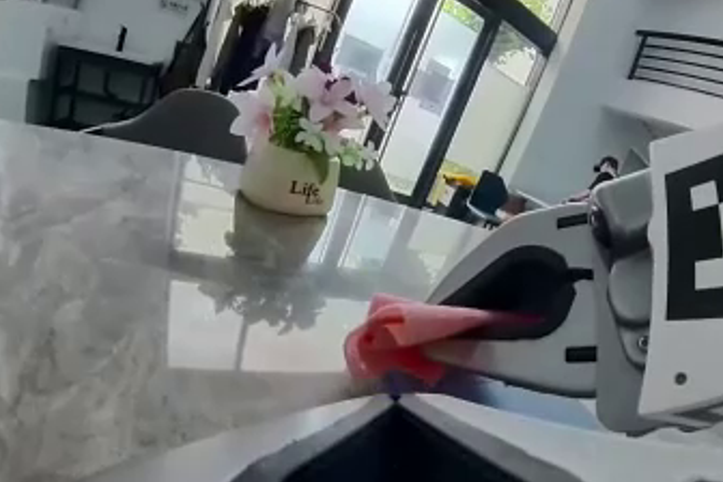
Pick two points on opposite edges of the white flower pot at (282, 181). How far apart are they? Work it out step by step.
Physical size ≈ 11.5 cm
Edge pixels: (244, 171), (334, 192)
Apparent size = sqrt((334 - 244)^2 + (192 - 171)^2) = 92 px
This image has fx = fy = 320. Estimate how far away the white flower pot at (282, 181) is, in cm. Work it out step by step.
Distance from the camera = focal length * physical size / apparent size = 320 * 11.5 / 92 = 40.0 cm
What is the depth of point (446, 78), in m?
3.319
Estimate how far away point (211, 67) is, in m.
2.047
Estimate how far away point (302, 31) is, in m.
2.179
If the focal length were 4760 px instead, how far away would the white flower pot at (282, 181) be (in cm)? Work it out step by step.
Distance from the camera = focal length * physical size / apparent size = 4760 * 11.5 / 92 = 595.0 cm
